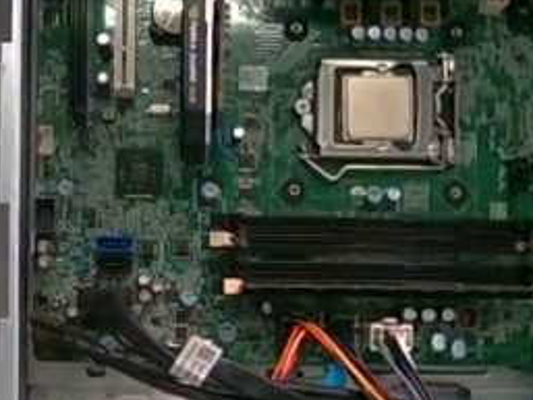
Q1. how far is it the motherboard at (297, 108) to the CPU socket at (370, 112)
Give it in meters. Just the number.
A1. 0.033

Q2. is the CPU socket thinner than 0.06 meters across
A2. yes

Q3. Please estimate the real-world length of the CPU socket, taking its longest visible dimension. Give it in meters. Just the number.
A3. 0.071

